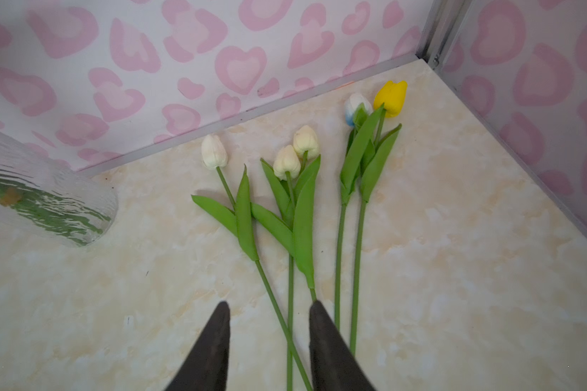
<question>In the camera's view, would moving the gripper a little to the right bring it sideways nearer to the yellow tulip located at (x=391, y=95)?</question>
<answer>yes</answer>
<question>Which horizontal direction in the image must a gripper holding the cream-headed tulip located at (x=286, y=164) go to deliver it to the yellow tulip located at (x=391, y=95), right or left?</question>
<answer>right</answer>
